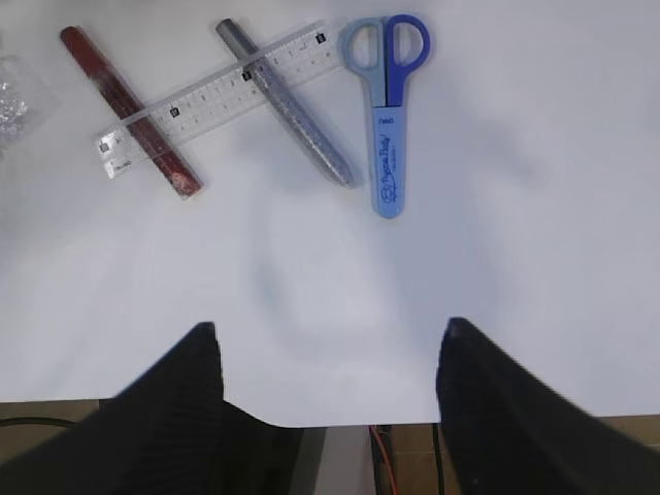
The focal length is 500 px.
real distance the ruler near column 217, row 98 to the blue scissors near column 387, row 113	10.5 cm
the blue scissors near column 387, row 113 z distance from camera	31.2 cm
distance pixel column 131, row 219 to pixel column 501, row 55	25.7 cm
the ruler near column 217, row 98 observed depth	31.1 cm
pixel column 131, row 219 distance from lens	33.5 cm
distant one of pixel column 501, row 55, pixel column 510, row 470	pixel column 501, row 55
